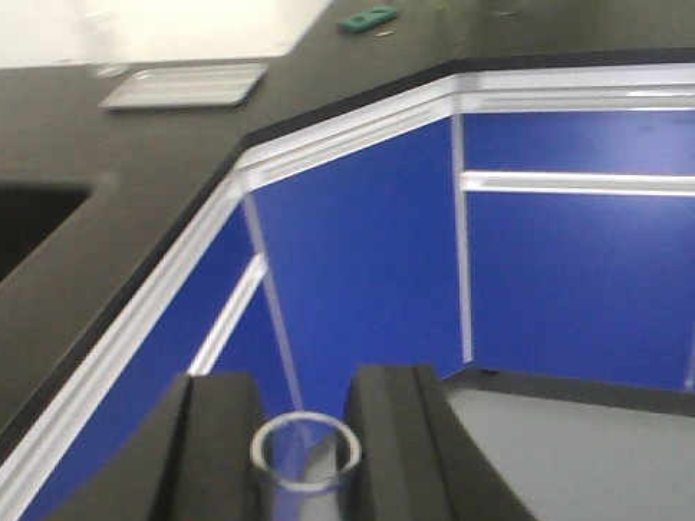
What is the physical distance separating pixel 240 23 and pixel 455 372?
0.807 m

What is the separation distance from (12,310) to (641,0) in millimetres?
1032

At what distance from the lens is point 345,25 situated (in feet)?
4.025

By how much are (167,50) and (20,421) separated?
80.4cm

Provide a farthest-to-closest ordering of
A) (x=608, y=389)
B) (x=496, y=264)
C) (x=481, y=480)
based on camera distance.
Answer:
(x=608, y=389)
(x=496, y=264)
(x=481, y=480)

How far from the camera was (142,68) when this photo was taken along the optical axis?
3.959 ft

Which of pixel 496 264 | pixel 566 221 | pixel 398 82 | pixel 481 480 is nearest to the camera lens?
pixel 481 480

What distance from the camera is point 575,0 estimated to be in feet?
3.916

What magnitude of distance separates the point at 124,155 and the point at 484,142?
0.577 meters

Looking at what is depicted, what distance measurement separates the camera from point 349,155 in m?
1.080

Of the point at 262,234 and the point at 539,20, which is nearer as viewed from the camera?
the point at 262,234

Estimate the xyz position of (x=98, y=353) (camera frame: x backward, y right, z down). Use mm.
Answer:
(-688, -246, 92)

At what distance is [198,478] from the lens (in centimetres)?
9.2

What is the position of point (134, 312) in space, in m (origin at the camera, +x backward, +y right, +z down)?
(-0.747, -0.228, 0.056)

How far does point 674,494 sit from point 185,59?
1167 millimetres

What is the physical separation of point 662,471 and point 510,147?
0.693 metres

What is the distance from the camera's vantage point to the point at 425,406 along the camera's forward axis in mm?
106

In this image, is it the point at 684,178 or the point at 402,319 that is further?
the point at 402,319

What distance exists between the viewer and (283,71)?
43.98 inches

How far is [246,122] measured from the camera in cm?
98.0

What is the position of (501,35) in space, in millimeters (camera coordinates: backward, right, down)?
(-1115, 239, -351)

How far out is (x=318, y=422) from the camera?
109 mm

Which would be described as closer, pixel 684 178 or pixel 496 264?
pixel 684 178
